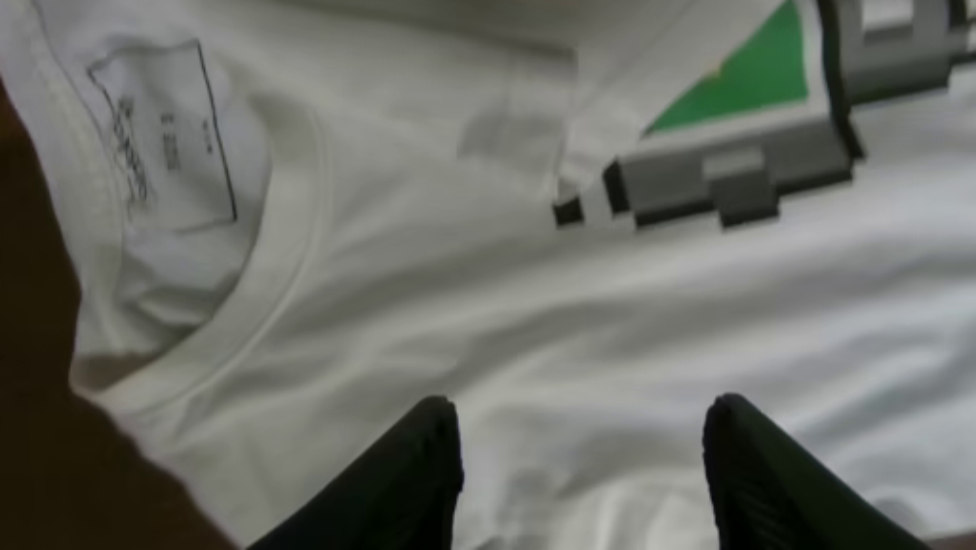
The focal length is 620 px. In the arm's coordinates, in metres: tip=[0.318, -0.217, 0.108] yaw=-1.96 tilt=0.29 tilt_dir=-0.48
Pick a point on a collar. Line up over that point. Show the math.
Collar: pixel (255, 276)
Spot straight below the gripper: (570, 259)
Offset right in the picture: about -0.101 m
Offset up in the picture: about -0.006 m
Picture right, in the arm's axes = (cos(yaw), sin(yaw)) = (cos(-1.96), sin(-1.96)) = (-0.379, -0.925)
Picture up, in the arm's axes = (-sin(yaw), cos(yaw)) = (0.925, -0.379)
Move = offset right * picture right + offset up * picture up = -0.101 * (-0.379, -0.925) + (-0.006) * (0.925, -0.379) = (0.033, 0.096) m
Target = tip + move = (0.318, -0.217) + (0.033, 0.096) = (0.351, -0.121) m
Length of the move = sqrt(0.033^2 + 0.096^2) = 0.102 m
Lined up already (within 0.02 m)? 0.102 >= 0.02, so no
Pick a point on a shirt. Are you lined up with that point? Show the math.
Shirt: pixel (539, 303)
Spot straight below the gripper: (570, 259)
Offset right in the picture: about -0.010 m
Offset up in the picture: about -0.015 m
Picture right, in the arm's axes = (cos(yaw), sin(yaw)) = (cos(-1.96), sin(-1.96)) = (-0.379, -0.925)
Picture up, in the arm's axes = (-sin(yaw), cos(yaw)) = (0.925, -0.379)
Move = offset right * picture right + offset up * picture up = -0.010 * (-0.379, -0.925) + (-0.015) * (0.925, -0.379) = (-0.010, 0.015) m
Target = tip + move = (0.318, -0.217) + (-0.010, 0.015) = (0.308, -0.202) m
Length of the move = sqrt((-0.010)^2 + 0.015^2) = 0.018 m
Lined up (within 0.02 m)? 0.018 < 0.02, so yes
